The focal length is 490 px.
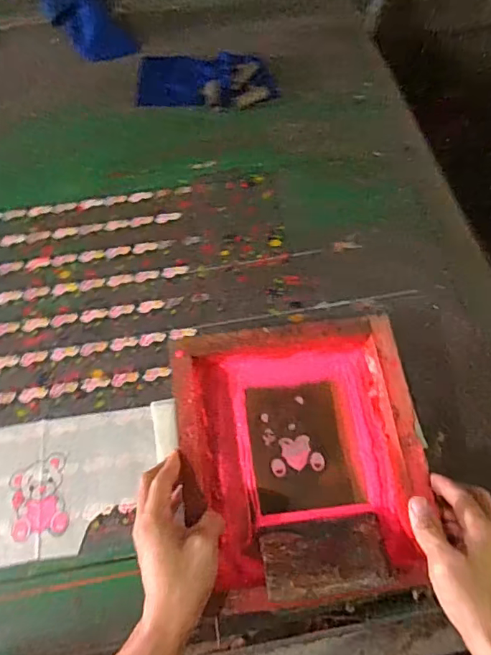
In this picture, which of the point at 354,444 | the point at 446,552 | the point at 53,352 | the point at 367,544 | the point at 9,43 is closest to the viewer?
the point at 446,552

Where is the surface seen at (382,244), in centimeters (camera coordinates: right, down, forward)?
(20.6, -12.5, 73.1)

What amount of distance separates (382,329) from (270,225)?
0.289m

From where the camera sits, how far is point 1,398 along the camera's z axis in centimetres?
60.3

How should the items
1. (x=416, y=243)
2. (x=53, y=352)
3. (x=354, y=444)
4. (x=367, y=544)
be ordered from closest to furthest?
(x=367, y=544) < (x=354, y=444) < (x=53, y=352) < (x=416, y=243)

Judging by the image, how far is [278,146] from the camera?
2.612 ft

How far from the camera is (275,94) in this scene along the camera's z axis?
2.732 ft

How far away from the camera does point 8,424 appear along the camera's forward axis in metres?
0.586

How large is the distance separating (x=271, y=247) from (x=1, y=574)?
51.6 cm

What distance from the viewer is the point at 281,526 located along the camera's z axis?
479 mm

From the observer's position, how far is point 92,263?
2.300 ft

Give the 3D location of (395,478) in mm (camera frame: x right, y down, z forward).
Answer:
(155, 157, 505)

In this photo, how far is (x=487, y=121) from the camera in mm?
1680

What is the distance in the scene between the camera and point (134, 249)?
70.9cm

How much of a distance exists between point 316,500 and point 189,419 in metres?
0.160

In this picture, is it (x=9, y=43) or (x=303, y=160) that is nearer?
(x=303, y=160)

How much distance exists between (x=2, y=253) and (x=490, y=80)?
5.381ft

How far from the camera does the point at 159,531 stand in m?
0.413

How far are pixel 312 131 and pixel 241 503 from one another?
1.959 feet

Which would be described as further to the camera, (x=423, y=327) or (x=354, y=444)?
(x=423, y=327)

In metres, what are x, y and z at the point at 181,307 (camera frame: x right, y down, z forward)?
(-0.087, -0.027, 0.660)

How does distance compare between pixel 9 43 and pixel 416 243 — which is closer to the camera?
pixel 416 243

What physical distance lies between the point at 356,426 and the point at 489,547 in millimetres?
172
